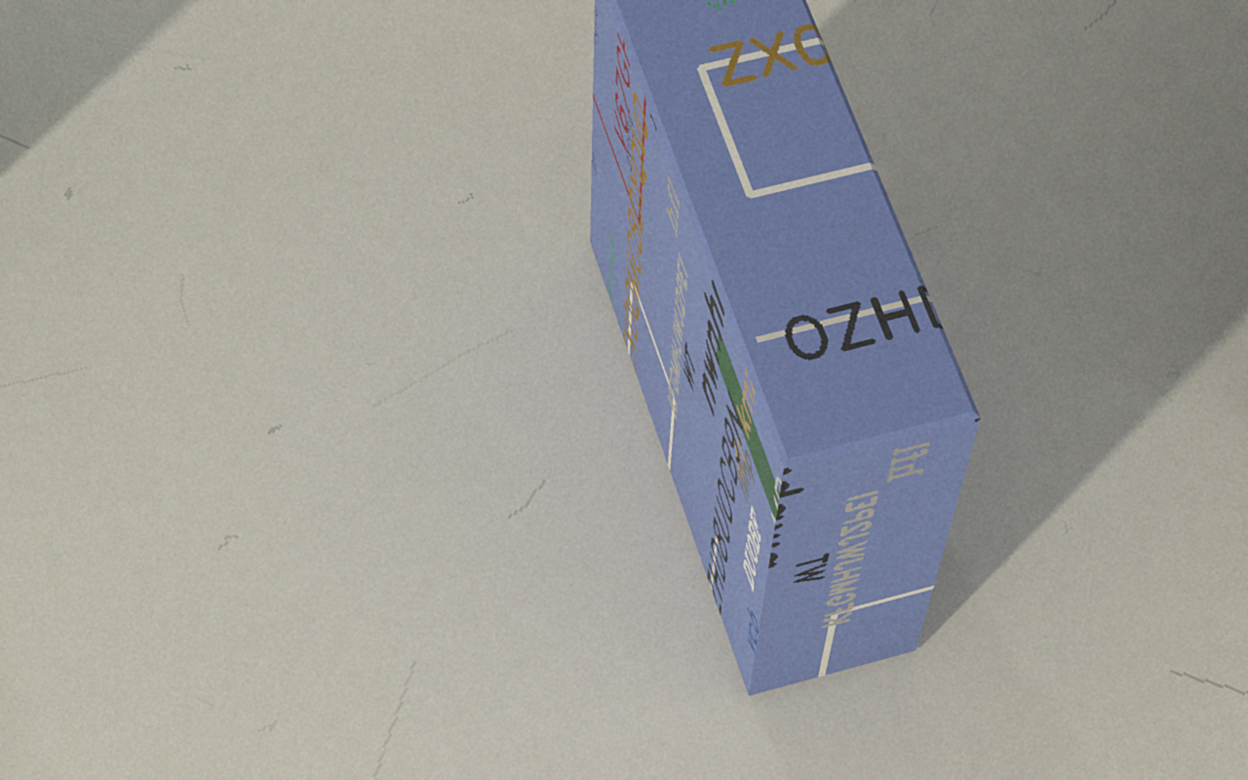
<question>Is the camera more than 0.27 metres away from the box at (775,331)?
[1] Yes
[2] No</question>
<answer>[1]</answer>
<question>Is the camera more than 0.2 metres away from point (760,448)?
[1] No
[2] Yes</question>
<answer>[2]</answer>
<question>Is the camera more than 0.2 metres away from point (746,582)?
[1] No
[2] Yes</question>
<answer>[2]</answer>
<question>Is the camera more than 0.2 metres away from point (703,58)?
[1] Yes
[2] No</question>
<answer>[1]</answer>
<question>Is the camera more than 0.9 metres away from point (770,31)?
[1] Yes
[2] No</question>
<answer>[2]</answer>
